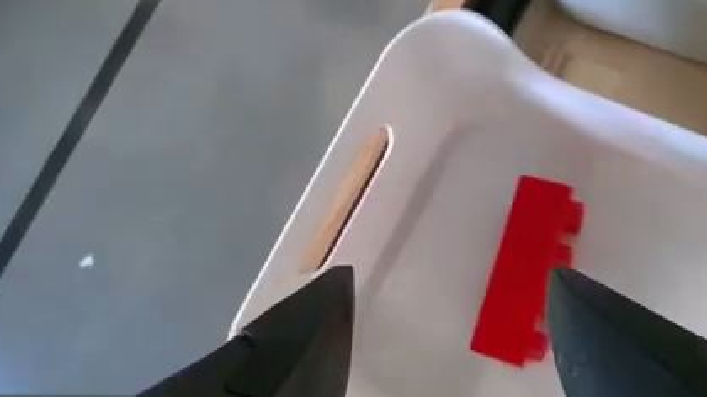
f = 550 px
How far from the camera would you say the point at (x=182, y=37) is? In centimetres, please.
104.7
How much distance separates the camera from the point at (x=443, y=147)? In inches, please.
8.9
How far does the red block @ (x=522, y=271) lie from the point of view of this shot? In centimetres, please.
18.1
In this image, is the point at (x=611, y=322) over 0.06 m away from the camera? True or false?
true
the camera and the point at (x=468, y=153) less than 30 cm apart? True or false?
true
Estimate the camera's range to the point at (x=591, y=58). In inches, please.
8.7
